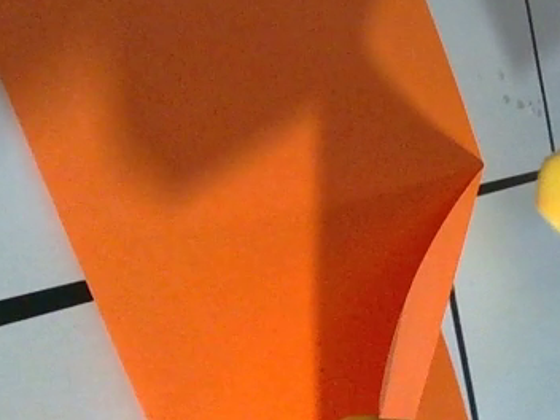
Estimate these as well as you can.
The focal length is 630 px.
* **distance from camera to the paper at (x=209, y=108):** 5 inches.
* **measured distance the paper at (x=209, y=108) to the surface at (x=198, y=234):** 1 inch.
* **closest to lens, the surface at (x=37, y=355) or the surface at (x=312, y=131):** The surface at (x=37, y=355).
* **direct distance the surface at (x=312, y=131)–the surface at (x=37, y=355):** 3 inches.
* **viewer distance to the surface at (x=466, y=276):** 8 inches.
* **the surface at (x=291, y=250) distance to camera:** 6 inches.
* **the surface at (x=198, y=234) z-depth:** 5 inches.
